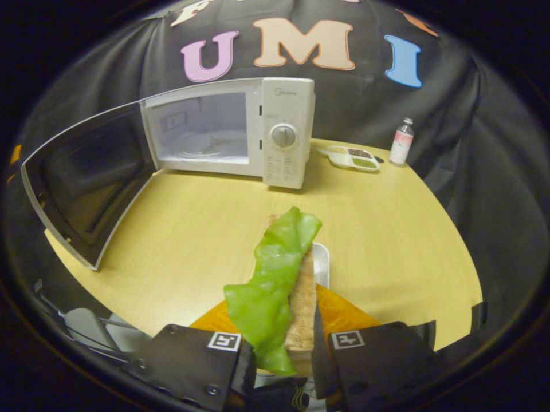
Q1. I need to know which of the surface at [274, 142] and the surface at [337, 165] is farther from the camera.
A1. The surface at [337, 165].

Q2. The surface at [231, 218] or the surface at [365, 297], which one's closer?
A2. The surface at [365, 297] is the nearer one.

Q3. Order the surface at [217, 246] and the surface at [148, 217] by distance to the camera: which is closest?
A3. The surface at [217, 246] is closest.

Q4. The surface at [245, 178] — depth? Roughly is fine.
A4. Depth: 42 cm.

